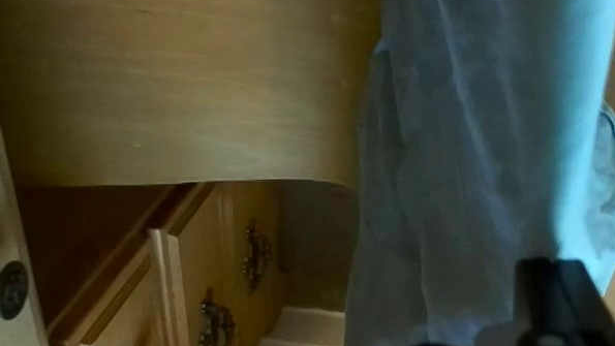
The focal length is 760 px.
Camera distance of the surface at (246,72)? Reply in plain English. The surface at (246,72) sits about 0.610 metres away.
What's the distance from my viewpoint to the surface at (305,279)? Reply in plain English. Depth: 1.218 metres.
How far away does the surface at (343,155) sit from the point where this was shot? Reply in plain English. 0.619 metres from the camera.
When you look at this photo, can you tell me which of the two, the surface at (246,176) or the surface at (0,143), is positioned farther away from the camera that took it? Reply in plain English. The farther one is the surface at (246,176).
depth from camera for the surface at (329,170)
Reply in plain English. Depth: 0.630 metres.
How much distance separates the camera from the surface at (78,144)? Reply in plain English. It's 0.677 metres away.
distance the surface at (0,143) and the surface at (78,144)
Reply in plain English. About 0.233 metres apart.
